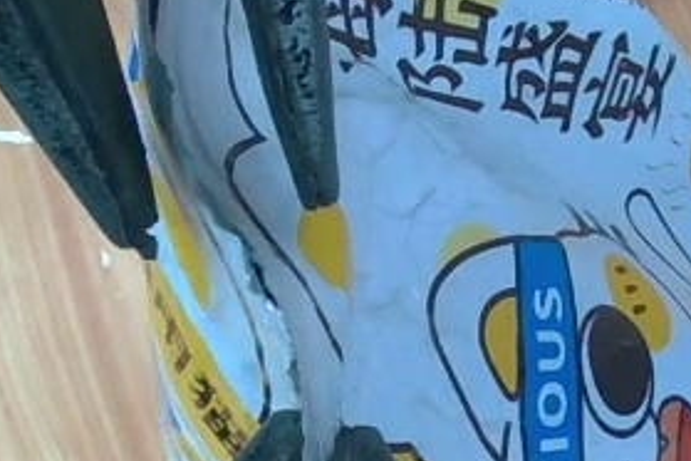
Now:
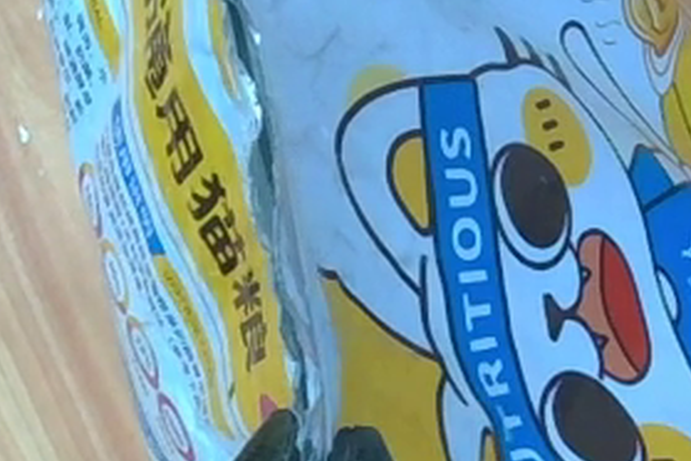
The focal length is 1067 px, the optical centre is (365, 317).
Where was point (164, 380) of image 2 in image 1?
out of view
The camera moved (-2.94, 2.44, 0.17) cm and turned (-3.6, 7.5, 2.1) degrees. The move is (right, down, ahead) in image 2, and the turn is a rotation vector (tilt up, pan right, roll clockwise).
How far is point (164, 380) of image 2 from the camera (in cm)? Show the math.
In image 1: out of view, so can't triangulate
Depth ≈ 23.2 cm
